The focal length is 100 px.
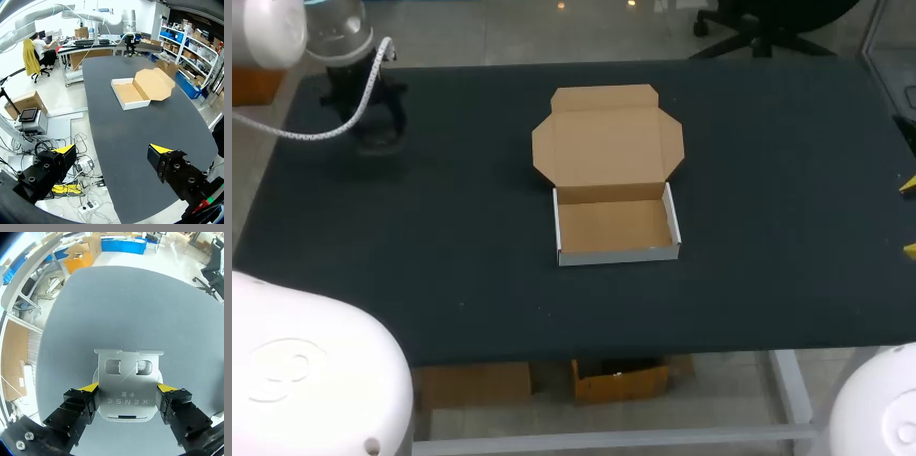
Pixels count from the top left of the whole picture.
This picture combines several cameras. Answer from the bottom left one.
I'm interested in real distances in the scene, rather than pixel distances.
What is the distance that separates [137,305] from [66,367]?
0.678 ft

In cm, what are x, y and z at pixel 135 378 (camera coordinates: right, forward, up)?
(2.3, 9.6, -3.5)

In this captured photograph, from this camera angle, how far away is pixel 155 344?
0.192 meters

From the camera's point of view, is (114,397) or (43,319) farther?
(43,319)

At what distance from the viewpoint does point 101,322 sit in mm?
212

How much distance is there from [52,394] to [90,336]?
0.169m

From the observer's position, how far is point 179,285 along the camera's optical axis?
21.6 cm

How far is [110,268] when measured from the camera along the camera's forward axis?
0.812 ft

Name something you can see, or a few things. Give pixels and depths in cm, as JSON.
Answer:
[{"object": "stand", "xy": [126, 401], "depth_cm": 9.4}]

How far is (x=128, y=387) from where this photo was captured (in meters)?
0.096

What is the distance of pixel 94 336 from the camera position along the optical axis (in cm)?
20.8

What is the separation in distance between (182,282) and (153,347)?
24.8 centimetres

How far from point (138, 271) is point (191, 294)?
0.177 m

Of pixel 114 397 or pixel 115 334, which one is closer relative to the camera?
pixel 114 397

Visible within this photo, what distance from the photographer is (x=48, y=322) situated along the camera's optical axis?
228 mm

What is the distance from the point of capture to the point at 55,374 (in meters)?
0.201

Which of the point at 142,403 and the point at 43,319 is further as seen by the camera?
the point at 43,319

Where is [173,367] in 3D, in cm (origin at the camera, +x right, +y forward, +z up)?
(12.9, 17.8, -5.0)
